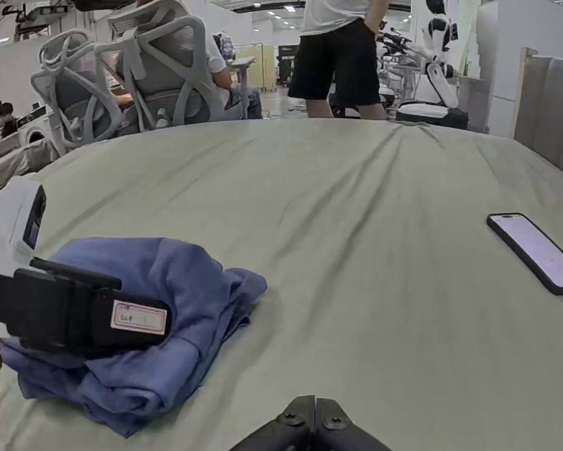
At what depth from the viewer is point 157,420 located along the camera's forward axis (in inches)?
6.18

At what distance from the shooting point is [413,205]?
0.386m

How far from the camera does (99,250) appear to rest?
0.214 metres

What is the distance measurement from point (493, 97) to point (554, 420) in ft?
10.108

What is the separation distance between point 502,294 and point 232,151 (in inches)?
24.04

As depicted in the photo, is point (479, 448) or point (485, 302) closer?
point (479, 448)

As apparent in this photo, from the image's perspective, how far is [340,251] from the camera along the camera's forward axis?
304 mm

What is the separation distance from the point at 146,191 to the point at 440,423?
551 millimetres

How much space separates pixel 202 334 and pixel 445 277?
0.231 m

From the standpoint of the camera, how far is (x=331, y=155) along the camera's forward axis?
1.948 ft

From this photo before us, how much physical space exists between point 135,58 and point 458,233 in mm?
1181

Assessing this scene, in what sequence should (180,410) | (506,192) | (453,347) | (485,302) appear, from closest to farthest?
(180,410) < (453,347) < (485,302) < (506,192)

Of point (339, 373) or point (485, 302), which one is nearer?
point (339, 373)

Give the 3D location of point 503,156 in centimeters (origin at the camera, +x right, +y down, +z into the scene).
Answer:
(57.4, -20.8, 61.1)

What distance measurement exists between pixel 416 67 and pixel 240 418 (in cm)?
357.9

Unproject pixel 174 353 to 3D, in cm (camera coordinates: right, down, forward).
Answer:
(-7.2, 8.0, 17.0)

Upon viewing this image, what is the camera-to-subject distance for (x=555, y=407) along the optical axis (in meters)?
0.116

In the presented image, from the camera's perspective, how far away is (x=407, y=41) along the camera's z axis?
7.022ft

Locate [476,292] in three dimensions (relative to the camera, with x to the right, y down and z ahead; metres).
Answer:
(0.189, 0.060, 0.233)

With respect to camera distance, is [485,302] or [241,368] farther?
[485,302]

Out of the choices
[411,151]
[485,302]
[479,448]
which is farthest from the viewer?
[411,151]

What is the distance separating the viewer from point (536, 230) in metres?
0.301

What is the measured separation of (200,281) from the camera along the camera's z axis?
0.209m
